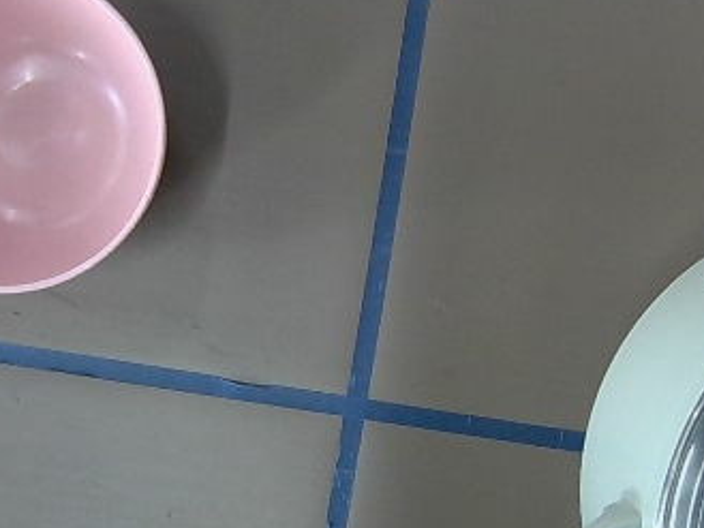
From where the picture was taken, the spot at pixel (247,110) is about 46.2 cm away.
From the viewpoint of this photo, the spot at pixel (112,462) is 47.2 cm away.
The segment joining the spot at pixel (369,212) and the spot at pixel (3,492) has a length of 21.8 cm.
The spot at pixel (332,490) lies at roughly 46.8 cm from the camera.
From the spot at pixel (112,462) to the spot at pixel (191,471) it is 3.8 cm.
